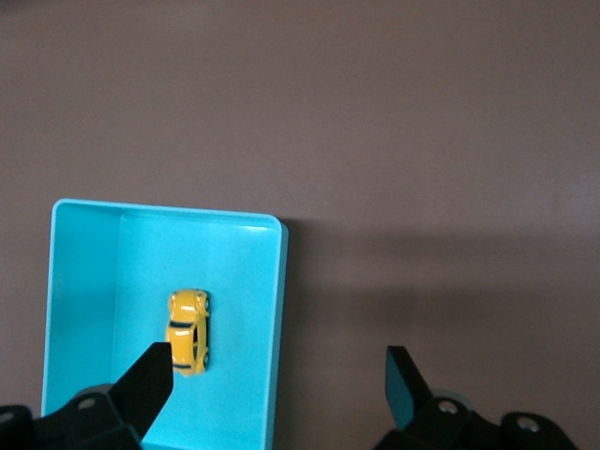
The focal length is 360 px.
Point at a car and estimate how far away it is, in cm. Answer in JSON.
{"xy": [189, 329], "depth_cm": 42.3}
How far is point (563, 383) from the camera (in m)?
0.409
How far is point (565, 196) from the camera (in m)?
0.404
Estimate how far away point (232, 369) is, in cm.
45.6
